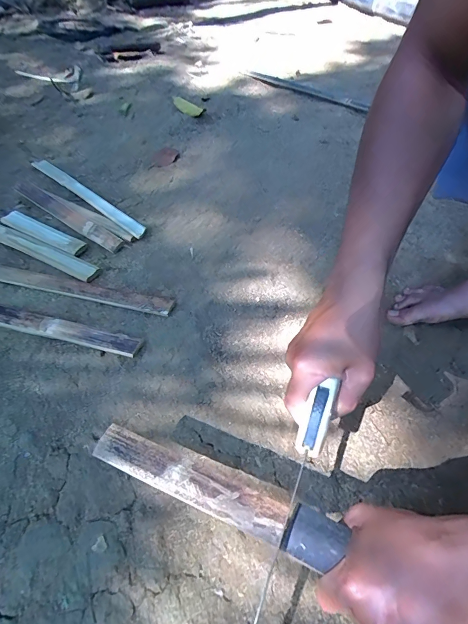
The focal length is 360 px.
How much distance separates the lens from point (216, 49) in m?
1.586

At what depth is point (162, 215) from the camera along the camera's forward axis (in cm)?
78.6

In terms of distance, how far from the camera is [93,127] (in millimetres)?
1068

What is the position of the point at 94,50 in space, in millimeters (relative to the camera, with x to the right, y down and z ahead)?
(-593, -1110, 1525)

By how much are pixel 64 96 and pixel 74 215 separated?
0.732 m

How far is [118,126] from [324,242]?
734mm

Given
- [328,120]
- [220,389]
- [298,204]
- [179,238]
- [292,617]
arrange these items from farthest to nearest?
[328,120] → [298,204] → [179,238] → [220,389] → [292,617]

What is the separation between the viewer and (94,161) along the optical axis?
0.928m

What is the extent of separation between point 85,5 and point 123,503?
8.775ft

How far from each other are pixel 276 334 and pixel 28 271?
0.459 meters

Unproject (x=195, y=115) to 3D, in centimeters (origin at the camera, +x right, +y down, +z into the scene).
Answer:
(-11.6, -59.0, 107.9)

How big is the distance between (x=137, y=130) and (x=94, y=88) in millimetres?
391

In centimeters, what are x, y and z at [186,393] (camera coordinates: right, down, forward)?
(-6.7, 11.5, 50.6)

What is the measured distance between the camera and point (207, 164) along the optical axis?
933mm

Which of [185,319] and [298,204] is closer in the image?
[185,319]

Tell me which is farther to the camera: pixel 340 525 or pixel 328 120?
pixel 328 120

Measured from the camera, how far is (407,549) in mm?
262

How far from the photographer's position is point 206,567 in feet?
1.255

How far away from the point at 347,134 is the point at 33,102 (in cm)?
103.7

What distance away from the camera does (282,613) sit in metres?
0.361

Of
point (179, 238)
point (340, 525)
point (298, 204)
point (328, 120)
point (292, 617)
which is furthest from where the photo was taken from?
point (328, 120)

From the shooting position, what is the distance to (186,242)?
2.357 ft

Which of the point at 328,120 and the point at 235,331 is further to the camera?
the point at 328,120
